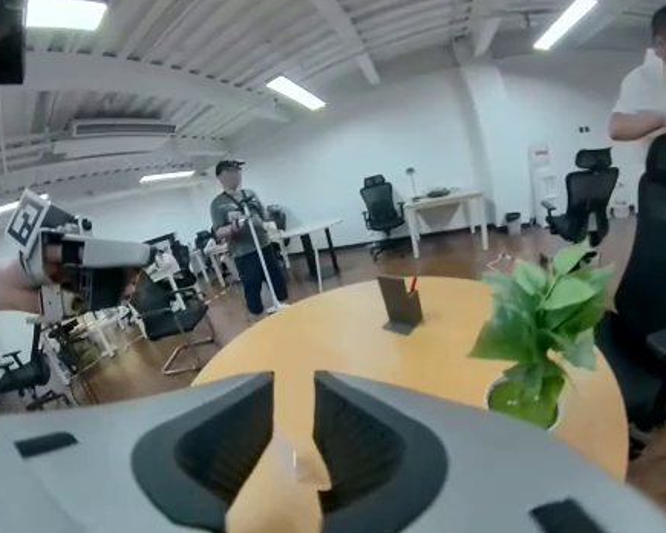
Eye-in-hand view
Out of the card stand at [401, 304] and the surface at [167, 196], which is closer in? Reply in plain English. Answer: Of the card stand at [401, 304] and the surface at [167, 196], the camera is closer to the card stand at [401, 304].
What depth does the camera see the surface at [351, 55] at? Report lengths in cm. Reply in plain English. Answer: The surface at [351, 55] has a depth from the camera of 214.7 cm.
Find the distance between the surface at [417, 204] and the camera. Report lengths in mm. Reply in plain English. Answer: The distance from the camera to the surface at [417, 204] is 2929 mm.
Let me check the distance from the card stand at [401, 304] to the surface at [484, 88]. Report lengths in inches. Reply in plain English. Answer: The real-world distance between the card stand at [401, 304] and the surface at [484, 88] is approximately 154.2 in.
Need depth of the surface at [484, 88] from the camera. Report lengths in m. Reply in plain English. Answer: The distance between the lens and the surface at [484, 88] is 2.593 m.
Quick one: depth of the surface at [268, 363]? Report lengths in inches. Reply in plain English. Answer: From where the picture was taken, the surface at [268, 363] is about 24.1 in away.
